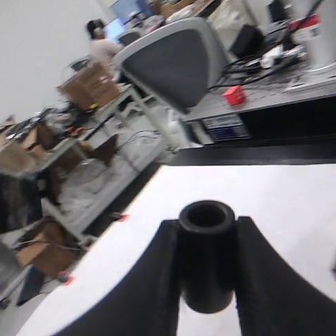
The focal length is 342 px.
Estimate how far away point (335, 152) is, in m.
0.570
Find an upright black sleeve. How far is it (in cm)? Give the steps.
Pixel: (204, 256)
Edges: (206, 200), (210, 312)
Apparent span = sqrt((210 - 206)^2 + (312 - 200)^2) = 112 px
True span: about 3.5 cm
Depth = focal length * true span / apparent span = 342 * 3.5 / 112 = 10.7 cm
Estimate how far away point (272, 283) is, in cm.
8.5
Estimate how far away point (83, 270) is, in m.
0.698
